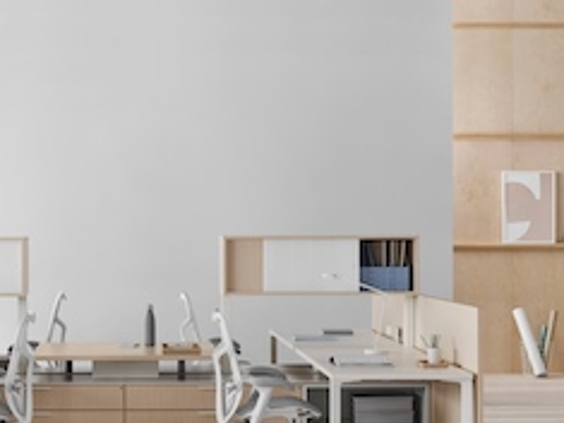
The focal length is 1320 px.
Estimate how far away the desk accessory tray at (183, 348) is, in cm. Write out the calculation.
Opposite edges: (161, 348), (201, 348)
Real size ≈ 22.3 cm
Size in pixels = 201 - 161 = 40 px
Distance = focal length × real size / size in pixels = 1320 × 22.3 / 40 = 735.9 cm
